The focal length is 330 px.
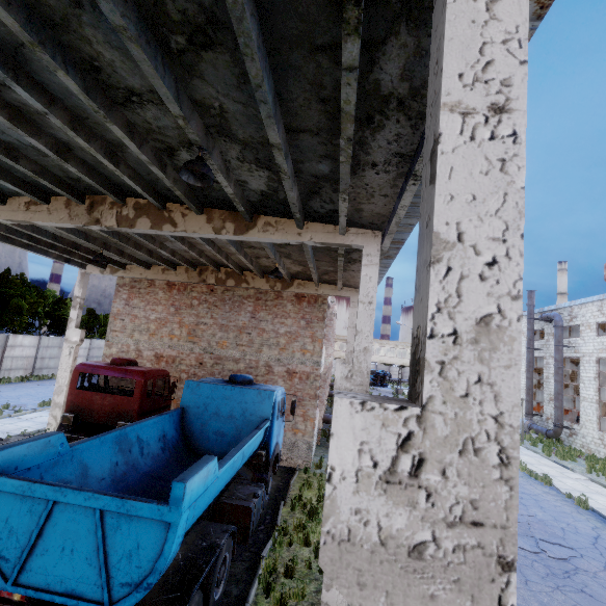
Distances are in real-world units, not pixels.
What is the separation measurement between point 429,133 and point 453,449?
5.12 ft

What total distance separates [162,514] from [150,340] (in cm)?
1318

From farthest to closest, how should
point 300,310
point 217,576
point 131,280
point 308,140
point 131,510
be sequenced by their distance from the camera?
point 131,280 > point 300,310 > point 217,576 > point 308,140 > point 131,510

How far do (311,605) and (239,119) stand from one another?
902 cm

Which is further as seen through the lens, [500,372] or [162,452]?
[162,452]

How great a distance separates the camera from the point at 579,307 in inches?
1040

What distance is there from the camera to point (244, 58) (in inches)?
132

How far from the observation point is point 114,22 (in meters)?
3.21

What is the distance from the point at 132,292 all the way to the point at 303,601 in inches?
569

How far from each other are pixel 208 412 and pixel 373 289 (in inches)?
241

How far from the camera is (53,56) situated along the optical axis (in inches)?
152

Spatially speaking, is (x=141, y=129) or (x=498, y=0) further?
(x=141, y=129)

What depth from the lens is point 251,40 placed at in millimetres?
3128

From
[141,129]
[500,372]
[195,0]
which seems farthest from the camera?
[141,129]

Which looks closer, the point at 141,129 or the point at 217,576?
the point at 141,129

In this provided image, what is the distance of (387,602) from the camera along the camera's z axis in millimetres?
1310

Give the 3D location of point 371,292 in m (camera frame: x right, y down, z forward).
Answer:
(1.54, -0.23, 7.50)

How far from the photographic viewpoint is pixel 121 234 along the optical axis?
454 inches

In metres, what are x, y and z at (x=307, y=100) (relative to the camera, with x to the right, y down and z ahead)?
(0.05, -2.52, 4.15)

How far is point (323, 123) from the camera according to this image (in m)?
4.51

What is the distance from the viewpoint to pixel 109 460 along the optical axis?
6.64m

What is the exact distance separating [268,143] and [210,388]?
7.40m

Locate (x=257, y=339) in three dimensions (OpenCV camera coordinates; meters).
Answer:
(-2.14, 1.70, 15.47)
